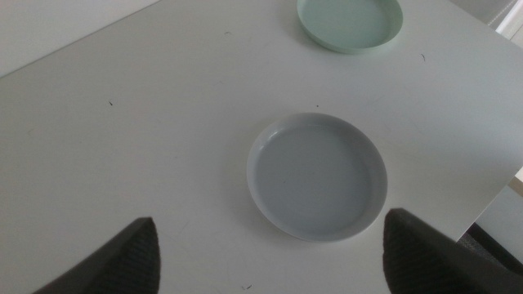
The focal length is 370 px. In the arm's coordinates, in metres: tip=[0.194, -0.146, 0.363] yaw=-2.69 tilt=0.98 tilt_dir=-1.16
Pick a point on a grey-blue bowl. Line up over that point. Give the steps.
Grey-blue bowl: at (318, 175)
Where the gripper would land: below the image
Error right in the image ≈ 0.088 m
Error up in the image ≈ 0.209 m
Image right, in the arm's axes = (cos(yaw), sin(yaw)) = (cos(-2.69), sin(-2.69)) = (-0.900, -0.436)
Image up, in the arm's axes = (-sin(yaw), cos(yaw)) = (0.436, -0.900)
Move = error right * image right + error up * image up = 0.088 * (-0.900, -0.436) + 0.209 * (0.436, -0.900) = (0.012, -0.226) m
Goal = tip + move = (0.194, -0.146) + (0.012, -0.226) = (0.206, -0.372) m
Length of the move = sqrt(0.012^2 + (-0.226)^2) = 0.226 m
Lined up already (within 0.02 m)? 0.226 >= 0.02, so no
